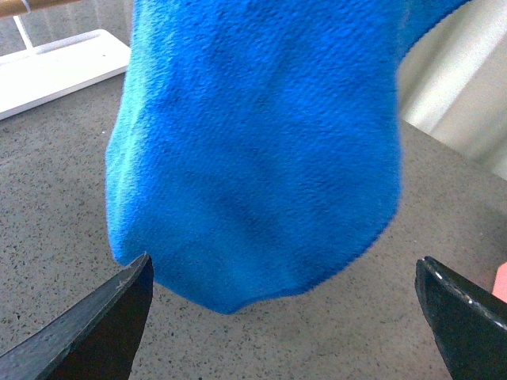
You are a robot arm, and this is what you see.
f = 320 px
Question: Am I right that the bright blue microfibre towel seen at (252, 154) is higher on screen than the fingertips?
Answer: yes

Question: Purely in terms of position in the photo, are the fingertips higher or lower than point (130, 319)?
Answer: higher

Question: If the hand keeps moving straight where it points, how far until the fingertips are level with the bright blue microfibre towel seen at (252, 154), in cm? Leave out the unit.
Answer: 2

